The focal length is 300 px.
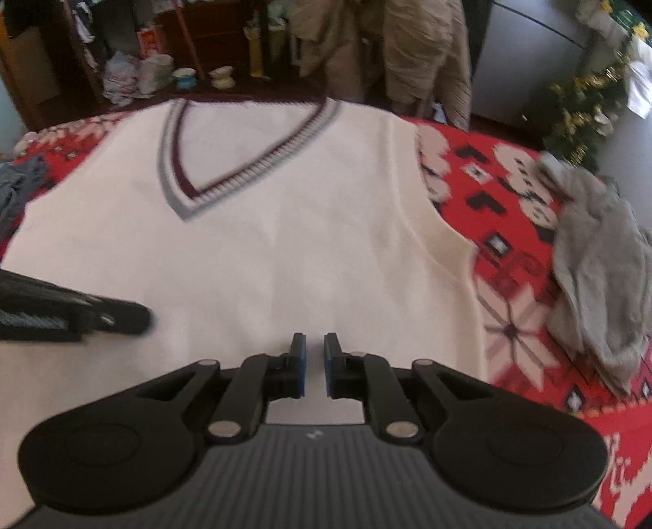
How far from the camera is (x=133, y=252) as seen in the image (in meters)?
0.198

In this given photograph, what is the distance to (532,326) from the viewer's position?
17.4 cm

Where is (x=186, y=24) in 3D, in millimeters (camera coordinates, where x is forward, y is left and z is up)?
(1023, 641, 1211)

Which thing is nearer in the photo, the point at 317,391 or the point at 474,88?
the point at 317,391

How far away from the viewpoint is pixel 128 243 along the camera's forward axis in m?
0.202

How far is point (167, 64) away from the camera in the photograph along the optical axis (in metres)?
1.231

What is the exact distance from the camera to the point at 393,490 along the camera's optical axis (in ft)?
0.125

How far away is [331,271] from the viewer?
190 mm

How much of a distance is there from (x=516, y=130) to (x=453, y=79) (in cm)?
75.7

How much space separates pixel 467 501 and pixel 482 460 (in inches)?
0.41

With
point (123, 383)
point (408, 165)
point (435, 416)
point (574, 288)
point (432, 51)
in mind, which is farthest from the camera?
point (432, 51)

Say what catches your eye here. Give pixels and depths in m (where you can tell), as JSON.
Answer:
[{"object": "crumpled grey garment", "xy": [602, 260]}, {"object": "vest", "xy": [285, 252], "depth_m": 0.198}, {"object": "red cloth", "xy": [509, 195], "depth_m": 0.239}]

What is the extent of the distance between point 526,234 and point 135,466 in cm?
28.7

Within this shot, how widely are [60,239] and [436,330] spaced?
1.024 ft

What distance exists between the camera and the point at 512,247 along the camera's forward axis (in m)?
0.209

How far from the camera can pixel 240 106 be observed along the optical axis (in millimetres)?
303

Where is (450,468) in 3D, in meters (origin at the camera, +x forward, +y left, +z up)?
(0.041, -0.024, -0.035)

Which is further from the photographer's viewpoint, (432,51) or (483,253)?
(432,51)
